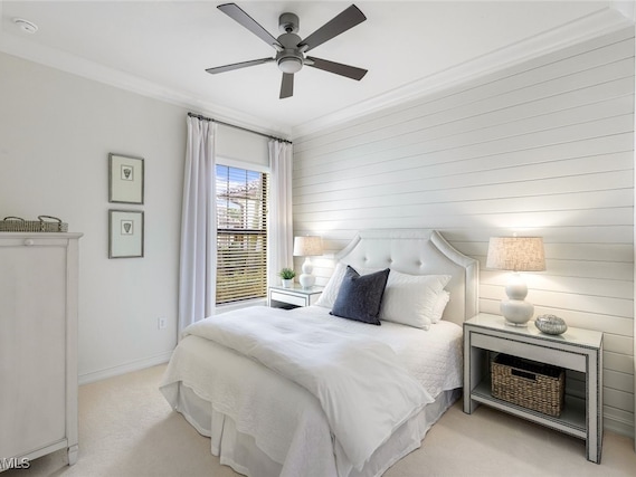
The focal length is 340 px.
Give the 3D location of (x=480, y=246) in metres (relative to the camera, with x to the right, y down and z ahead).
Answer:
(1.40, 0.07, 2.94)

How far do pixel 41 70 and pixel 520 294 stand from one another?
13.5ft

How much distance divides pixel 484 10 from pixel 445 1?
31cm

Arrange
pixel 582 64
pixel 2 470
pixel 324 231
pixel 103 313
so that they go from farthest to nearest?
pixel 324 231 → pixel 103 313 → pixel 582 64 → pixel 2 470

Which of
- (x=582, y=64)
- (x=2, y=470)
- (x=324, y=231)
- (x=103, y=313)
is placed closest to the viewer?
(x=2, y=470)

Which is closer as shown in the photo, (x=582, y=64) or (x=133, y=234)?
(x=582, y=64)

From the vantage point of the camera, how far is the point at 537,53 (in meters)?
2.62

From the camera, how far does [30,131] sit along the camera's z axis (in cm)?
263

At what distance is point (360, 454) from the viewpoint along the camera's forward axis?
1.52 meters

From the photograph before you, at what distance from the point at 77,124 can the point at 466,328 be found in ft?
11.9

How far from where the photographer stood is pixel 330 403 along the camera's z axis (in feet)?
5.09

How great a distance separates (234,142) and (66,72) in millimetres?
1688

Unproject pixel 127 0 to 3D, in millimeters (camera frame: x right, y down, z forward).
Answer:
(-1208, -1511, 2110)

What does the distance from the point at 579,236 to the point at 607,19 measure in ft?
4.79

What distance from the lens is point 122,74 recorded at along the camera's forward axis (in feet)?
9.98

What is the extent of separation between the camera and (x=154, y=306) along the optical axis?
11.1ft

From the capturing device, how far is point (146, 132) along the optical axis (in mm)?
3304

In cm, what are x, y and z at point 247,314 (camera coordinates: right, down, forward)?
(-55, 59, 259)

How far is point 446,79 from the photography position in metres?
3.09

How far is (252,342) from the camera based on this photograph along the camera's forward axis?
1.99m

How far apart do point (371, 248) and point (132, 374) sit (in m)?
2.64

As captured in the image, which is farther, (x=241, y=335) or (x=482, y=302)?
(x=482, y=302)

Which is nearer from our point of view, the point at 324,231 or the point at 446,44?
the point at 446,44
